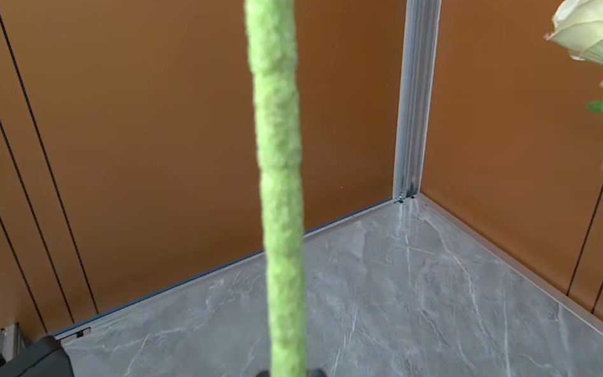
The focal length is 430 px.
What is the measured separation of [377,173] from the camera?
0.882 m

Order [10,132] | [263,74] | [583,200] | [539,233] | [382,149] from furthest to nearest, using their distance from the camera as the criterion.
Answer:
1. [382,149]
2. [539,233]
3. [583,200]
4. [10,132]
5. [263,74]

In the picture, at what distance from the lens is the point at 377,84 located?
77.8 centimetres

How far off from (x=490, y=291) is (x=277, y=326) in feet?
2.203

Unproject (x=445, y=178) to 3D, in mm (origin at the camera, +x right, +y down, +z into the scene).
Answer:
(278, -22, 837)

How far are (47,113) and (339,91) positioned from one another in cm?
44.8

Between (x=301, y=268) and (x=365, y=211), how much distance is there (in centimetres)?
78.1

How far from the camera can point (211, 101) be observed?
0.633 m

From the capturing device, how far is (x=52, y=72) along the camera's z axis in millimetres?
514

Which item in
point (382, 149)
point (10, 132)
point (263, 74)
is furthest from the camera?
point (382, 149)

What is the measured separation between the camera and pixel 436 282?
2.233ft

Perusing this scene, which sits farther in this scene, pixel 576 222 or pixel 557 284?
pixel 557 284

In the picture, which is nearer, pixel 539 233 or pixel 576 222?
pixel 576 222

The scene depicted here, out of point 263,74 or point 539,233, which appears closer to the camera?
point 263,74

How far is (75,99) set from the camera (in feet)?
1.775

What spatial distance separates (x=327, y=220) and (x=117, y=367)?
0.442 m

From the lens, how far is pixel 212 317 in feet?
2.093

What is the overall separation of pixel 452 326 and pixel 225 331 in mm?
316

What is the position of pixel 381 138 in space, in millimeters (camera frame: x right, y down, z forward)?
(156, -96, 841)

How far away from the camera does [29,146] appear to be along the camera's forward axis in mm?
541

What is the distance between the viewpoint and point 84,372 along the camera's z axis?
573mm

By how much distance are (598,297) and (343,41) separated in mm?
524

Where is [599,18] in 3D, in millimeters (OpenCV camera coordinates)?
(190, -102, 267)
